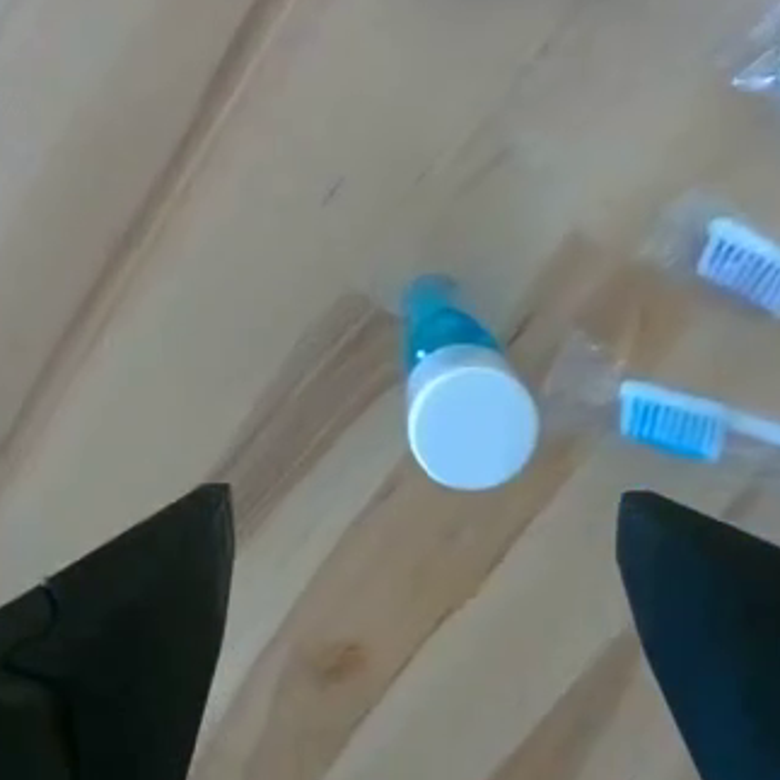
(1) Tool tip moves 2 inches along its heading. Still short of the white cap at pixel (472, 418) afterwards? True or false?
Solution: False
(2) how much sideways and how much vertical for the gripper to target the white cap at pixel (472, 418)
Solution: Right by 0.4 inches, then up by 0.2 inches
